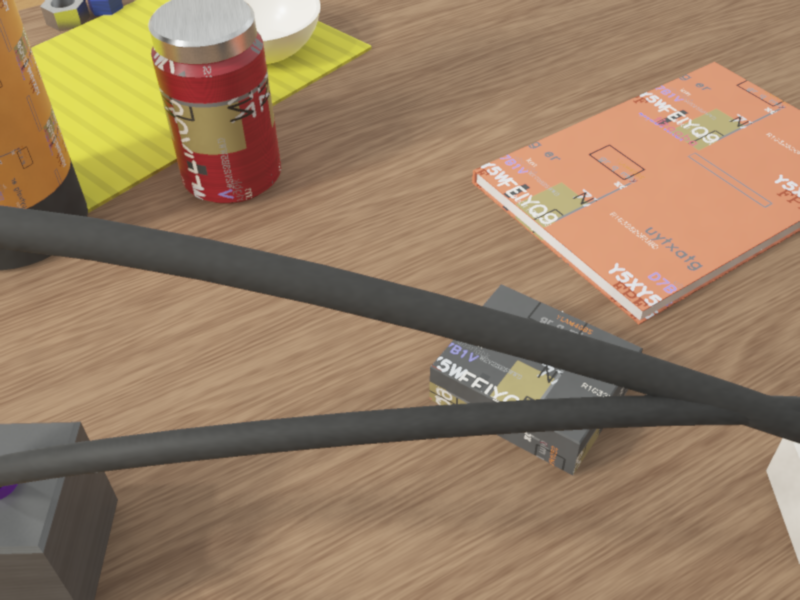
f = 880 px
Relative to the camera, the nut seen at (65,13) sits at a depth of 73.2 centimetres.
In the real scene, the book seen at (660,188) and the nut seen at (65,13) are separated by 50.5 centimetres, point to point.
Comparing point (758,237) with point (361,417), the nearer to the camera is point (361,417).
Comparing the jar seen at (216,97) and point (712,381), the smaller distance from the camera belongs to point (712,381).
